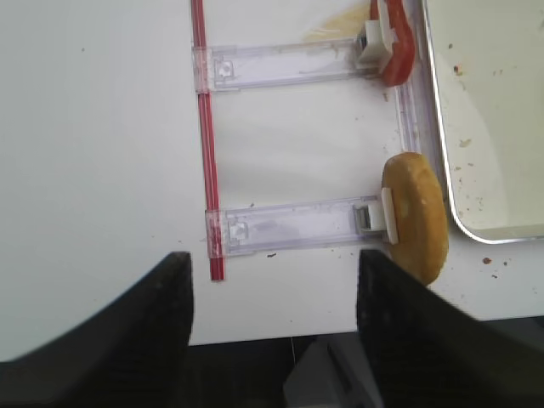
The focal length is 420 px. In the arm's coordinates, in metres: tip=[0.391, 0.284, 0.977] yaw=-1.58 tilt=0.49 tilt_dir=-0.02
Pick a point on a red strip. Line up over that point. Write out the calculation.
Red strip: at (219, 263)
Spot straight below the gripper: (271, 248)
Offset right in the image: about -0.042 m
Offset up in the image: about -0.010 m
Image right, in the arm's axes = (cos(yaw), sin(yaw)) = (cos(-1.58), sin(-1.58)) = (-0.009, -1.000)
Image up, in the arm's axes = (-sin(yaw), cos(yaw)) = (1.000, -0.009)
Move = offset right * image right + offset up * image up = -0.042 * (-0.009, -1.000) + (-0.010) * (1.000, -0.009) = (-0.010, 0.042) m
New position = tip + move = (0.391, 0.284) + (-0.010, 0.042) = (0.381, 0.326) m
Length of the move = sqrt((-0.010)^2 + 0.042^2) = 0.043 m
Already lined up (within 0.02 m)? 0.043 >= 0.02, so no
